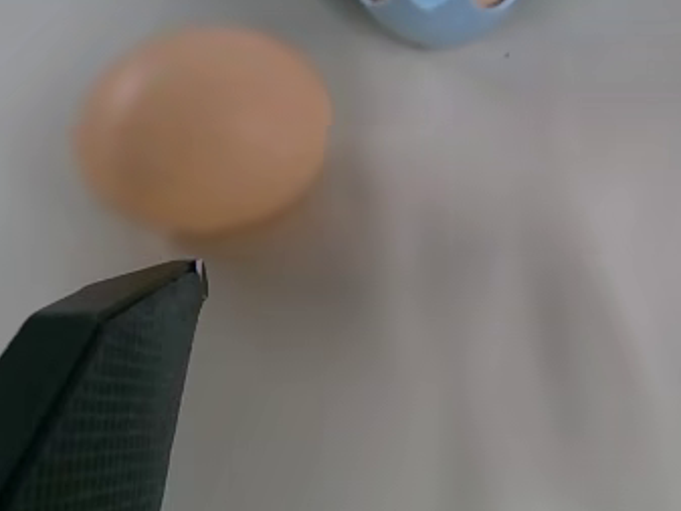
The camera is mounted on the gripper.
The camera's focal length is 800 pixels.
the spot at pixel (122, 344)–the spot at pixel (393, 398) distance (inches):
3.4
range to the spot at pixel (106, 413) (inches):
2.9
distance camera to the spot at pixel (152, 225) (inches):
7.0
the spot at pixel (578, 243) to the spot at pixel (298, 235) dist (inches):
2.5
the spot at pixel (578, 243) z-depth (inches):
6.8
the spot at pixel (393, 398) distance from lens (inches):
6.2
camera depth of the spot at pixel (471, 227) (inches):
7.0
